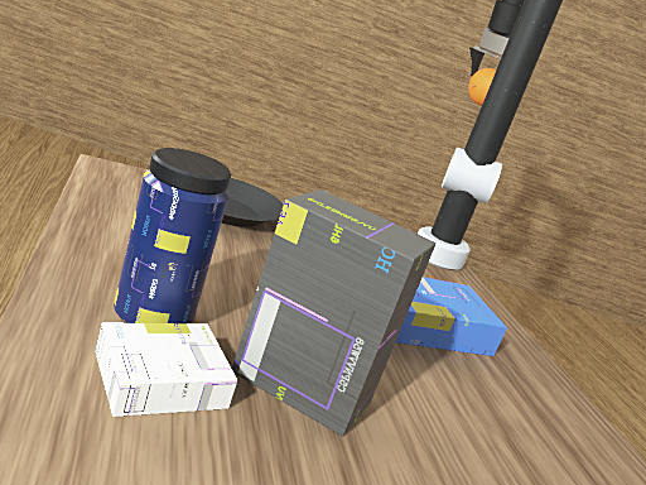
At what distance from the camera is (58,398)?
412 millimetres

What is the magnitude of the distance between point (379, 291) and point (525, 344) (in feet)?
1.229

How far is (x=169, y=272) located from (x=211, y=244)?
0.128 ft

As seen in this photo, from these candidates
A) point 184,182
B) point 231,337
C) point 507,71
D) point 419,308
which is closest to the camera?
point 184,182

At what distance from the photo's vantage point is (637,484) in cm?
52.8

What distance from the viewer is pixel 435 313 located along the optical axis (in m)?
0.630

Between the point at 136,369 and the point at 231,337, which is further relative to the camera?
the point at 231,337

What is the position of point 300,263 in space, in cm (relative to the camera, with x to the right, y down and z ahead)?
(-1.6, 1.5, 44.9)

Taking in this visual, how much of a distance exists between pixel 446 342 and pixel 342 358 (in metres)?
0.227

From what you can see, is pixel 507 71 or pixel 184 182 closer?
pixel 184 182

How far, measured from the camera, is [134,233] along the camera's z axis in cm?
48.8

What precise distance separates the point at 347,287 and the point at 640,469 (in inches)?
13.55

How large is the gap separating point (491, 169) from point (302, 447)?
530mm

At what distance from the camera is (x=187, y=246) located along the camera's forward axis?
48.1 cm

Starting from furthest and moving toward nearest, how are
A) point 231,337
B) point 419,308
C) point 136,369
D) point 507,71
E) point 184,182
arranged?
point 507,71 > point 419,308 > point 231,337 > point 184,182 > point 136,369

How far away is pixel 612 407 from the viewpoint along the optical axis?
2584 millimetres

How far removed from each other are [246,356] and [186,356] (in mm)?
54

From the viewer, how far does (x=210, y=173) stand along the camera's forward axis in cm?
47.3

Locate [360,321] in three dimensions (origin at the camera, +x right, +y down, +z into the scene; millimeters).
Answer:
(27, 56, 438)

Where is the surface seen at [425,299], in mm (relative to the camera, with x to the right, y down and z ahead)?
(110, 61, 655)

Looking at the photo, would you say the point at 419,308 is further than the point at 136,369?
Yes

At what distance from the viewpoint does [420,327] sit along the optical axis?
628 mm

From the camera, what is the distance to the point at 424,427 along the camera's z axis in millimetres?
508
